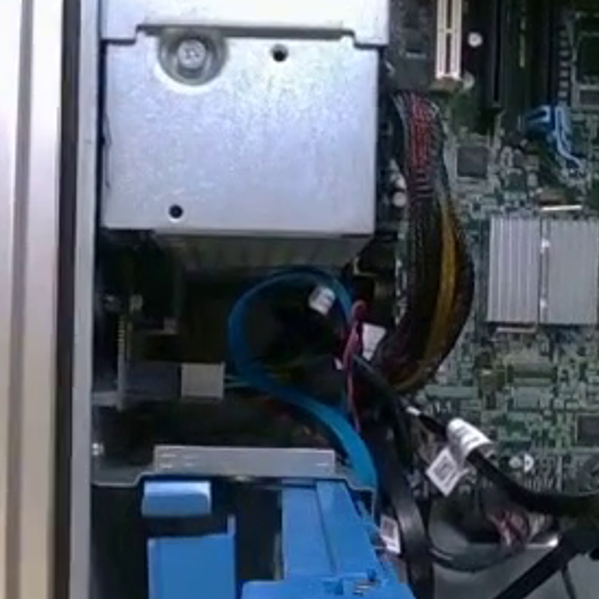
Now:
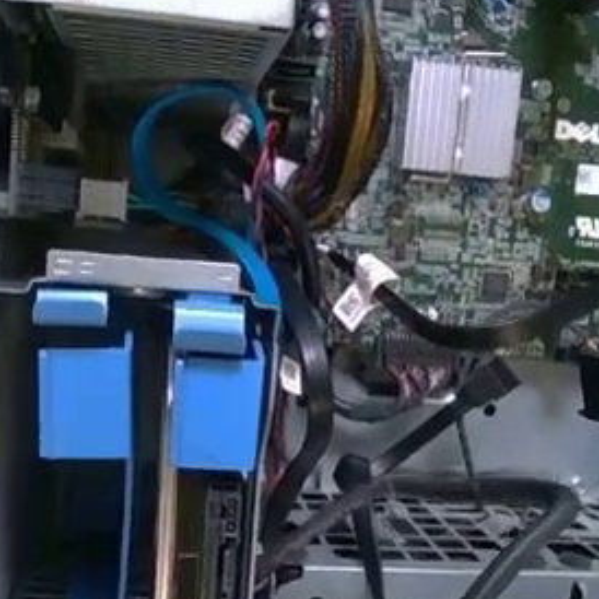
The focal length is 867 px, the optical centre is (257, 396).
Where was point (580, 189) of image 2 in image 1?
out of view
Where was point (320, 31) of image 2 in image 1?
[399, 200]
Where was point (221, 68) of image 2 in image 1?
[308, 258]
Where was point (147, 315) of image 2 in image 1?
[249, 498]
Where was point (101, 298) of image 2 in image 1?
[205, 488]
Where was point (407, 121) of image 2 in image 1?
[490, 276]
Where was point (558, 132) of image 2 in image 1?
out of view
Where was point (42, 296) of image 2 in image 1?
[150, 488]
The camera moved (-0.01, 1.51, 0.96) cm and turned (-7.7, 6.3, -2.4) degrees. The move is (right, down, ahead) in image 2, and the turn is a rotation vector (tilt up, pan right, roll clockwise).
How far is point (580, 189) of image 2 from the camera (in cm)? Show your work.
In image 1: out of view, so can't triangulate
Depth by eye ≈ 34.4 cm
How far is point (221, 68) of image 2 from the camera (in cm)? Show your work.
In image 1: (308, 258)
Lens distortion: small
With the camera's turn undone = (308, 258) rotated by (7.7, -6.3, 2.4) degrees = (221, 136)
Parallax in y = 136 − 68 = 68 px
Pixels from centre = 136 − 396 = -260 px
Depth = (focal length × move down − pixels from centre × move ahead) / parallax = (867 × 1.51 − (-260) × 0.96) / 68 = (1309.17 − (-249.6)) / 68 = 1558.77 / 68 = 22.9 cm
